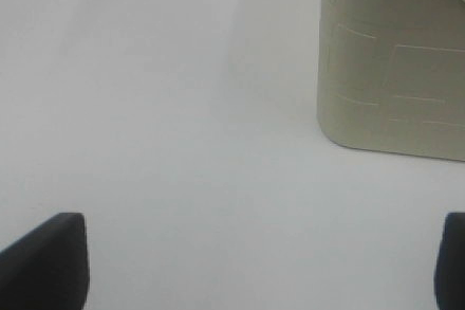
- How far forward is the beige basket seen at column 452, row 78, measured from the fingertips along where the gripper points? [cm] Use a full sentence.
- To be level with the beige basket seen at column 452, row 78, the gripper must still advance 23cm.
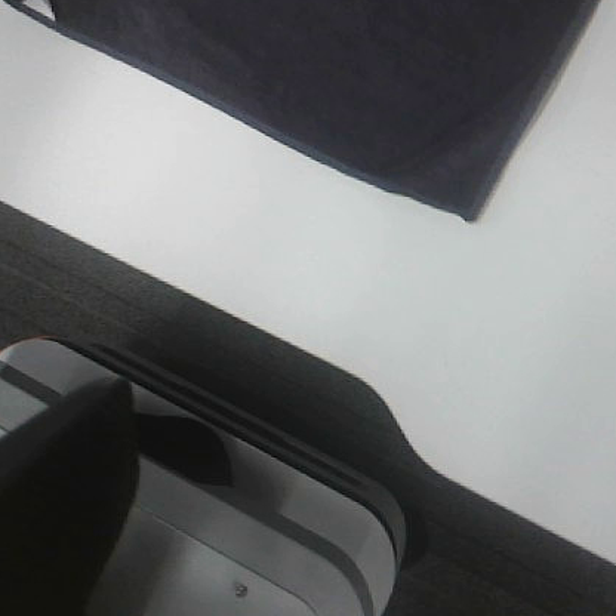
- How far forward is the towel seen at column 327, row 27, measured from the fingertips along where the gripper points? [cm] Use a full sentence.
- To be level with the towel seen at column 327, row 27, the gripper must still advance 33cm.
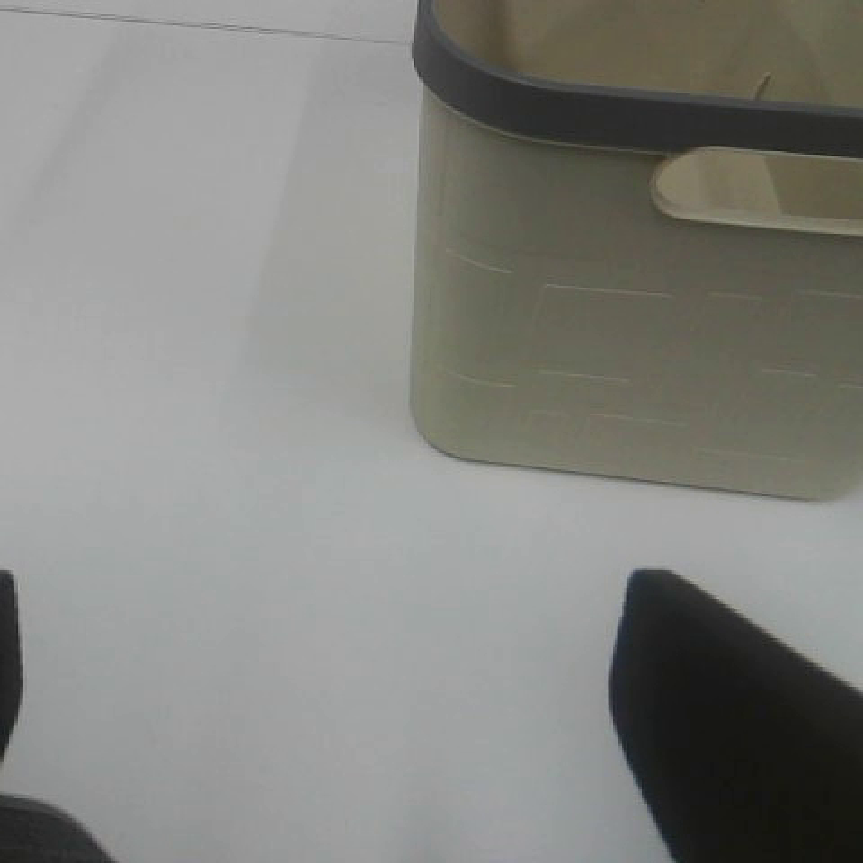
- How far forward is the beige basket seen at column 603, row 340, measured from the fingertips along where the gripper points? [cm] Use a full sentence.
- To be level with the beige basket seen at column 603, row 340, the gripper must still advance 23cm.
